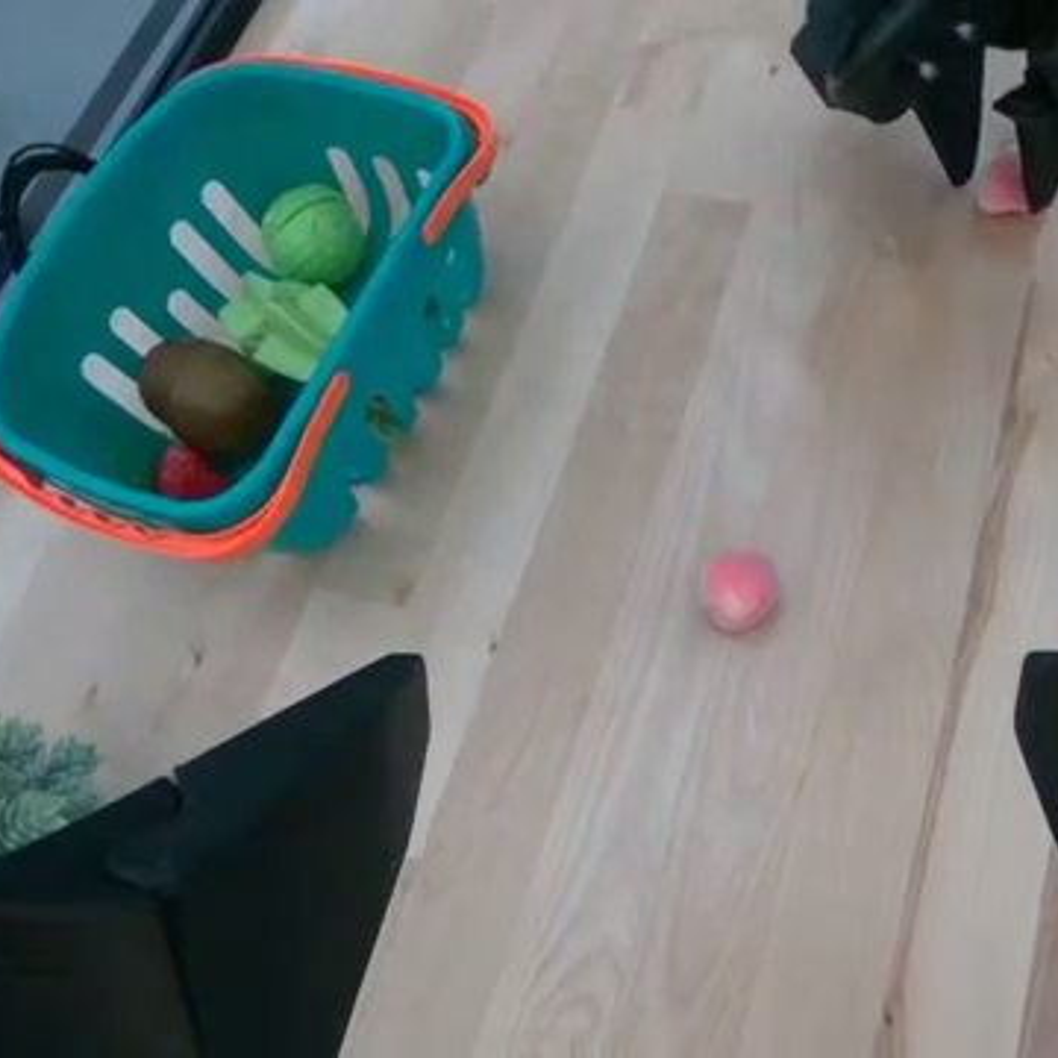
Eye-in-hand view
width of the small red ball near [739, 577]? 1.2 in
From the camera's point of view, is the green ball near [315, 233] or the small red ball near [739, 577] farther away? the green ball
